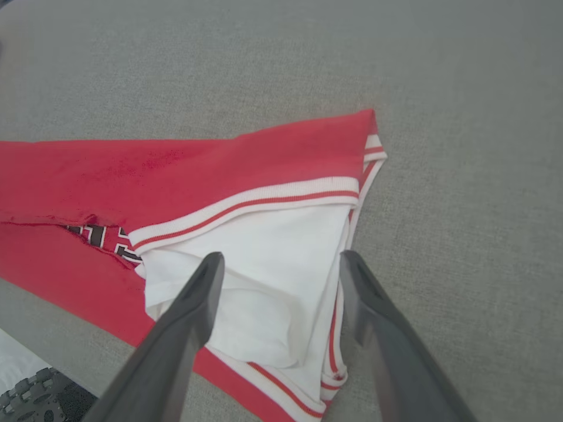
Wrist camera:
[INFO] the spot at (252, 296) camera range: 0.17 meters.
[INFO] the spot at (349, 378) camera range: 0.16 meters.
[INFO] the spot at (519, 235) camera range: 0.16 meters.
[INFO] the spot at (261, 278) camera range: 0.17 meters.
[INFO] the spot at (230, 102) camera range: 0.23 meters.
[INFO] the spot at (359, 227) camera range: 0.18 meters.
